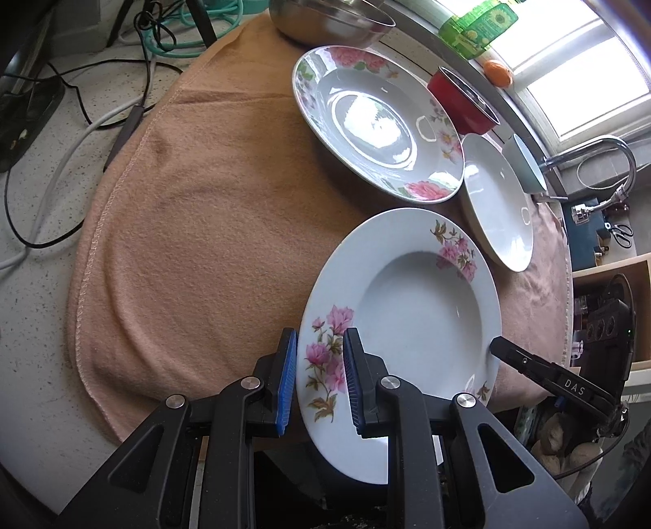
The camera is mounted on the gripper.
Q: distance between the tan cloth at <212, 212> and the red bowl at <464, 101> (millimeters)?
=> 286mm
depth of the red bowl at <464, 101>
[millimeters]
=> 202mm
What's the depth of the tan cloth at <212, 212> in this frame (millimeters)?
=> 138mm
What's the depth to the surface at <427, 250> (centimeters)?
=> 16.1cm
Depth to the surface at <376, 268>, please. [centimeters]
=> 14.2cm
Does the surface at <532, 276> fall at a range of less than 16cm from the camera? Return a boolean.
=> false
